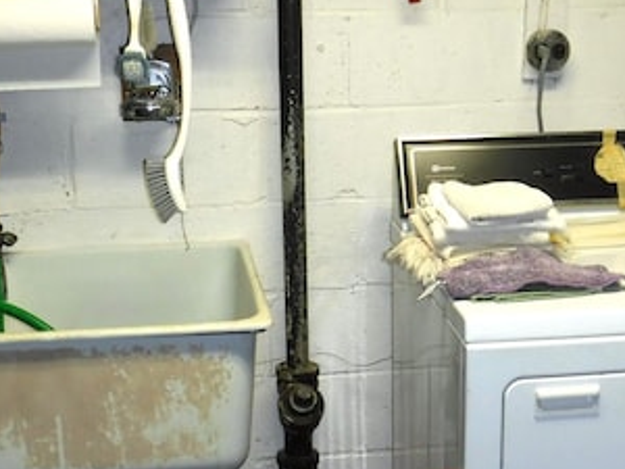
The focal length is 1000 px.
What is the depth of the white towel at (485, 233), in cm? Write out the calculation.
Opposite edges: (406, 222), (553, 240)
True size ≈ 26.9 cm
Size in pixels = √((553 - 406)² + (240 - 222)²) = 148 px
Depth = focal length × true size / size in pixels = 1000 × 26.9 / 148 = 181.8 cm
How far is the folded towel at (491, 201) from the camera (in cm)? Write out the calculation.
Opposite edges: (433, 201), (553, 203)
True size ≈ 21.5 cm
Size in pixels = √((553 - 433)² + (203 - 201)²) = 120 px
Depth = focal length × true size / size in pixels = 1000 × 21.5 / 120 = 179.2 cm
